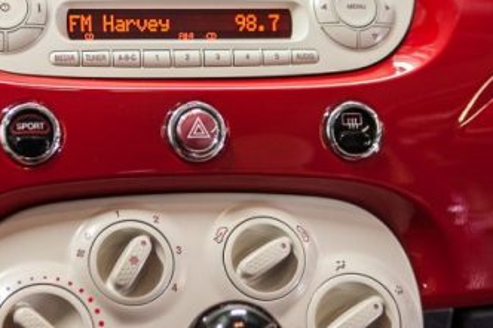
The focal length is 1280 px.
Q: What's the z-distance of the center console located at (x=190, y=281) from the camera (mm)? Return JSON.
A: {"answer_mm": 756}
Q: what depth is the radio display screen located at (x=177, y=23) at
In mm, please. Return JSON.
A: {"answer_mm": 780}
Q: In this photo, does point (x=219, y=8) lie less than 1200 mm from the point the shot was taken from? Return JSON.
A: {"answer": true}
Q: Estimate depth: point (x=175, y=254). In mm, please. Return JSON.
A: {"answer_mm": 756}
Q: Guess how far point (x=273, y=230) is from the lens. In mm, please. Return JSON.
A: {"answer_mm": 770}
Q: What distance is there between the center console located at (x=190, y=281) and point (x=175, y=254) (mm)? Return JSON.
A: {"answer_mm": 18}
